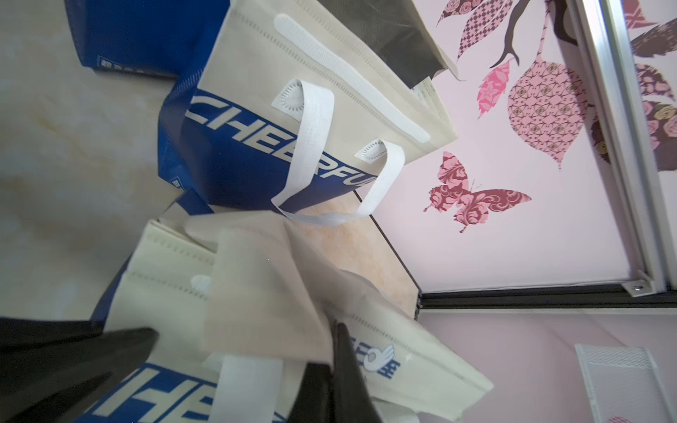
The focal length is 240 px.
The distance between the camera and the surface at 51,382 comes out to 7.1 centimeters.
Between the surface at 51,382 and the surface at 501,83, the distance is 51.8 centimeters.
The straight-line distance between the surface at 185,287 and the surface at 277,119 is 12.9 centimeters.
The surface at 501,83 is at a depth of 37.4 centimeters.
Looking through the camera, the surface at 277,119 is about 18.6 centimeters away.
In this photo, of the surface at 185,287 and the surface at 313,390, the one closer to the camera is the surface at 313,390.
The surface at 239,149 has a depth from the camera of 21.0 centimeters.
